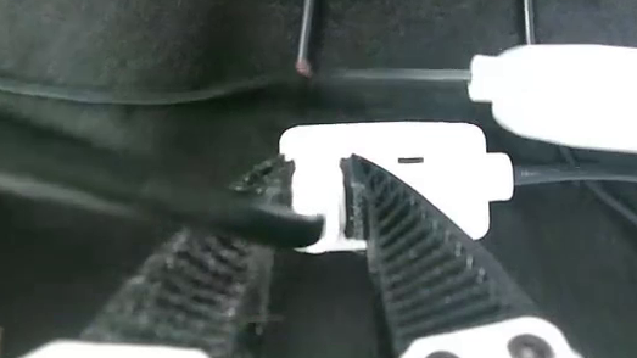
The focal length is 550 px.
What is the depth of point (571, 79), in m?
0.123
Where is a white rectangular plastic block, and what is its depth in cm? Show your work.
Location: (586, 96)
Opposite edges: (607, 149), (616, 47)
Size in pixels = √((616 − 607)² + (149 − 47)²) = 102 px
Actual size ≈ 2.3 cm
Depth = focal length × actual size ÷ size in pixels = 550 × 2.3 ÷ 102 = 12.4 cm
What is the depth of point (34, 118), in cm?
15.1
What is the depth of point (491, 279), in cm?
9.0
